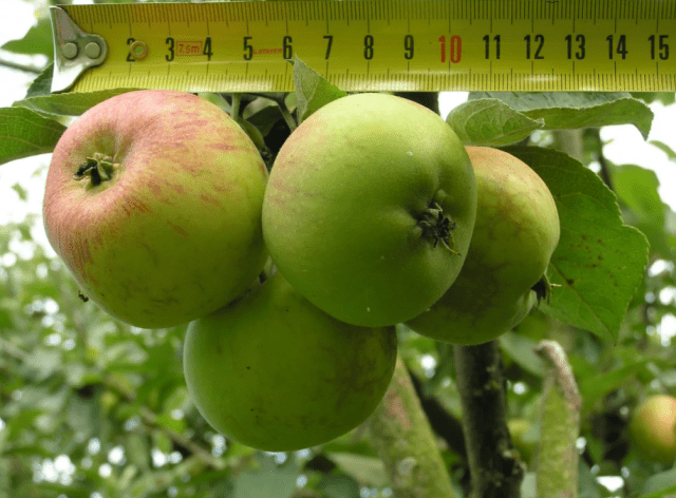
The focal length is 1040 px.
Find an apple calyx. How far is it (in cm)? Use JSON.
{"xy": [437, 227], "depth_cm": 23.8}
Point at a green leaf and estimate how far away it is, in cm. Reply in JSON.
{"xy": [587, 246], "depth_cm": 29.9}
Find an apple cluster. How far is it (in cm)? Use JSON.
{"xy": [294, 247], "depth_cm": 23.9}
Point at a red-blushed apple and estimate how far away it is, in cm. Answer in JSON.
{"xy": [157, 206], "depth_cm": 24.2}
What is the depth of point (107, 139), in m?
0.26
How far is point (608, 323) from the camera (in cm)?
30.8
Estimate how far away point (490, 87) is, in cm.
31.2
